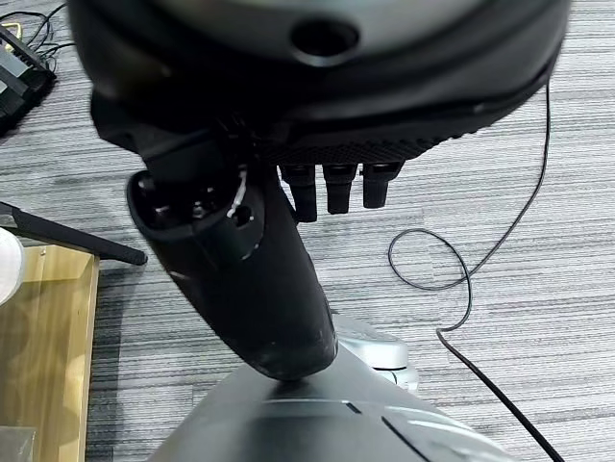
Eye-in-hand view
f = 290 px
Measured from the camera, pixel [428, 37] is 0.04 meters away.
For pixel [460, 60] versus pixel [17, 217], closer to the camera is pixel [460, 60].
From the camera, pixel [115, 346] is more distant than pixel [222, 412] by 0.42 meters.
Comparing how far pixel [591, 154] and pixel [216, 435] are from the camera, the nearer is pixel [216, 435].
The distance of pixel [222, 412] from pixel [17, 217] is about 0.39 meters.
